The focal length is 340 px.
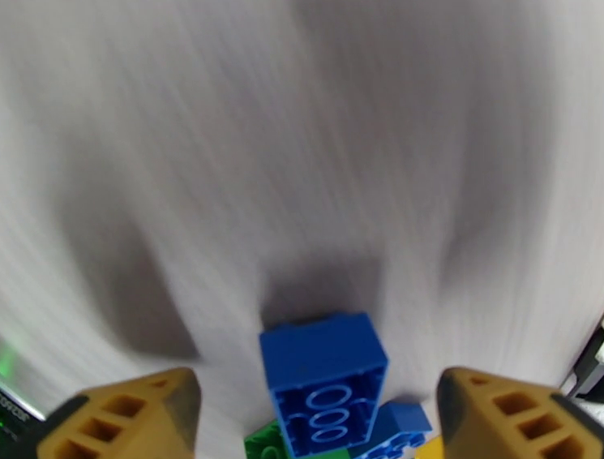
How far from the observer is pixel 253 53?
0.057 m

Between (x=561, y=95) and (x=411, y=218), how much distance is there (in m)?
0.067

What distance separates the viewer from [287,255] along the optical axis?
85 mm

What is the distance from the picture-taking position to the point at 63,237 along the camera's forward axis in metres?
0.067

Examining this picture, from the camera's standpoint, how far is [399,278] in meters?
0.099

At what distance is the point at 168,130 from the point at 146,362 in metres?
0.076

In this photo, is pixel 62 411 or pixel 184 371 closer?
pixel 62 411

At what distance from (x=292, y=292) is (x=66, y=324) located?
72 mm

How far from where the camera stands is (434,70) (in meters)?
0.066

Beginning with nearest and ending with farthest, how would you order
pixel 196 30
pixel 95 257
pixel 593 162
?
pixel 196 30 < pixel 95 257 < pixel 593 162

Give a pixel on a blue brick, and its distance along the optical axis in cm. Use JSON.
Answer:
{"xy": [324, 371], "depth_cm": 7.8}

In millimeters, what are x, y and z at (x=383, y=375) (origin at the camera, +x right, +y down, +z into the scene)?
(22, 39, 83)

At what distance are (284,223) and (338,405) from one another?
0.058m

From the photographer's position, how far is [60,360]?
89mm

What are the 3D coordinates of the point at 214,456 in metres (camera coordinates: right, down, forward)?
(-0.050, 0.126, 0.151)

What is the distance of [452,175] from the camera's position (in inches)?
3.25

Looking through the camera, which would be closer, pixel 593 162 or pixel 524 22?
pixel 524 22

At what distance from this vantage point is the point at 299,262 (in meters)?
0.087
